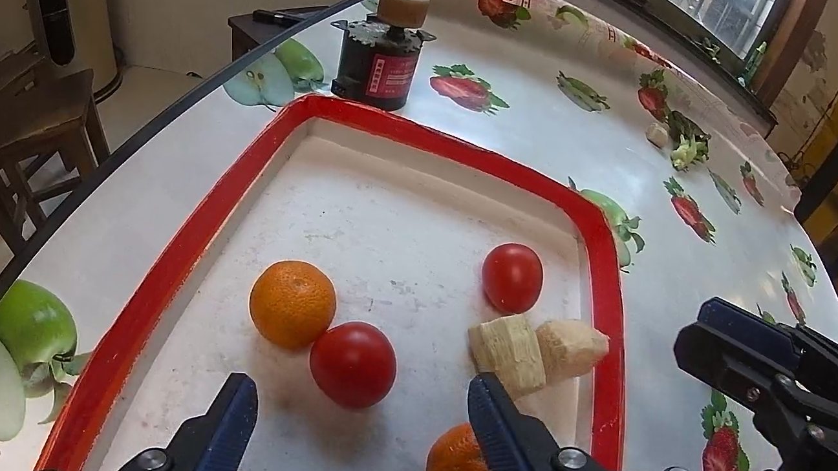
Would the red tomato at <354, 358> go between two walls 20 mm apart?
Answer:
No.
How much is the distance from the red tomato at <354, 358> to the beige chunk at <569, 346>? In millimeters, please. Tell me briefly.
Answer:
About 96 mm.
